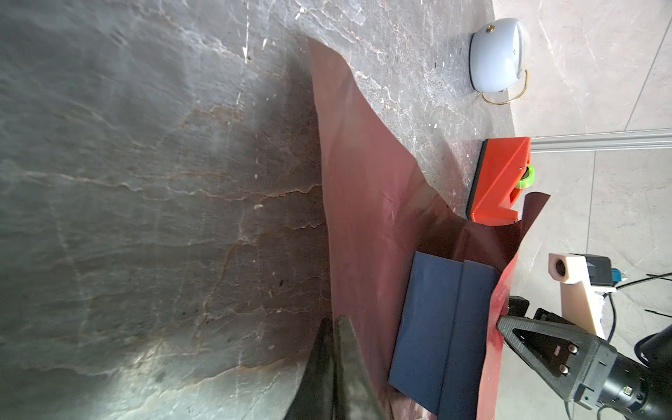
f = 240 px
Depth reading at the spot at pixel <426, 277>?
Approx. 9.5 inches

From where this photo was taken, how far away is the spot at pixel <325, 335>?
Approx. 3.3 inches

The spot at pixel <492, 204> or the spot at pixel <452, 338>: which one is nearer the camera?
The spot at pixel <452, 338>

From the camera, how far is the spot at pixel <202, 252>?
Approx. 4.1 inches

